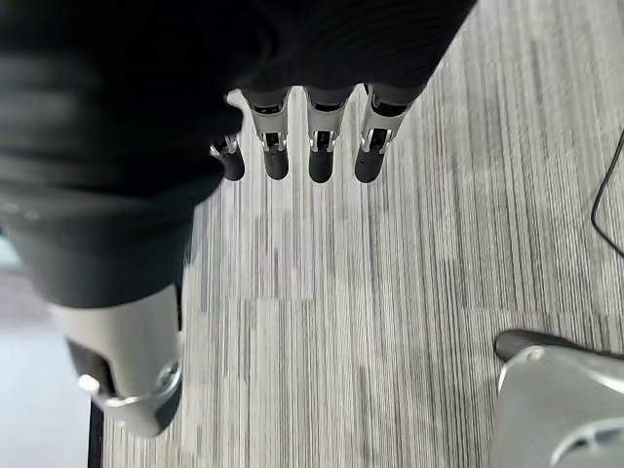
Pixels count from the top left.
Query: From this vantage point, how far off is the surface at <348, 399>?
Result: 68.7cm
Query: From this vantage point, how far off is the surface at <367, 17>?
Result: 6.2cm
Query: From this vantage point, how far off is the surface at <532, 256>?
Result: 52.7cm
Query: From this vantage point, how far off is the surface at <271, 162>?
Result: 17.0cm
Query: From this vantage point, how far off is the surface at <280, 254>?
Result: 81.3cm
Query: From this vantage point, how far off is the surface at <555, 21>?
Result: 52.8cm
